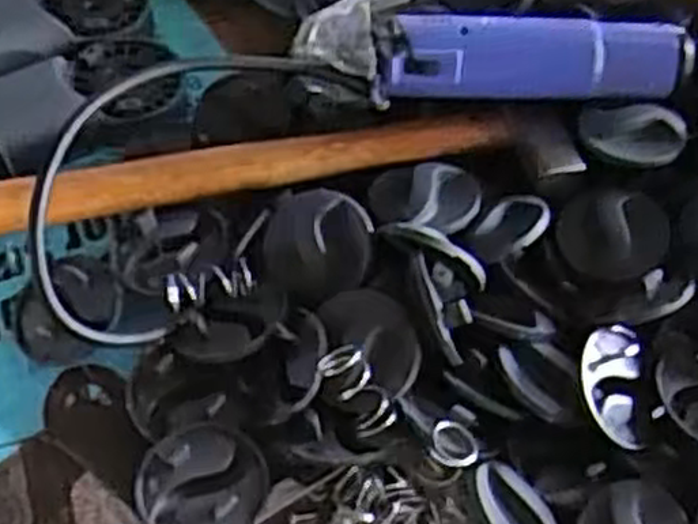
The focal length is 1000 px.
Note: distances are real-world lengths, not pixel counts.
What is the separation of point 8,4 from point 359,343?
1.018 ft

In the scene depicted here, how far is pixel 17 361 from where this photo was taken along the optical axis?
506mm

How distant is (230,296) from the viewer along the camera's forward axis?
1.634ft

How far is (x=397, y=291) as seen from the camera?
47.6 centimetres

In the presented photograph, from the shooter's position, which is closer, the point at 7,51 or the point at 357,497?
the point at 357,497

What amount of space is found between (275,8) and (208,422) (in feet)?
0.898

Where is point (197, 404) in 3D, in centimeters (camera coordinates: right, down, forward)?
(-7.1, 6.8, 47.6)

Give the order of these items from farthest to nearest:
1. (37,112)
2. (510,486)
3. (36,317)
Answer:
(37,112) > (36,317) > (510,486)

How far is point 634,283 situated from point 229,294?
200mm

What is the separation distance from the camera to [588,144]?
517 mm

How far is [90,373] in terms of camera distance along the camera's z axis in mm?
502

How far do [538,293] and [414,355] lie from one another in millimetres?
79

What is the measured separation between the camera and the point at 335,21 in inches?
20.76

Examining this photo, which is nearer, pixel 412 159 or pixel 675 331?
pixel 675 331

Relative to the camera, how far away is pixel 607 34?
526 millimetres

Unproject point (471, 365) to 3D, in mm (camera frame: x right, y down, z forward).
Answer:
(58, 49, 465)

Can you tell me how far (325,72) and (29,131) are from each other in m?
0.164

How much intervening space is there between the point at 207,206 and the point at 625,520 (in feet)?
0.854

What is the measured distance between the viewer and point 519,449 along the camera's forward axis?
475mm

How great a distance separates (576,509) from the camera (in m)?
0.448

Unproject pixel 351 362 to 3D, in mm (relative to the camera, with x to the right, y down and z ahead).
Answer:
(1, 45, 450)

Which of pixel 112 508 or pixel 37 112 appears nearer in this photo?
pixel 112 508

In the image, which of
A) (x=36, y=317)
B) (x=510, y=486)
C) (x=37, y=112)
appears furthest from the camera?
(x=37, y=112)
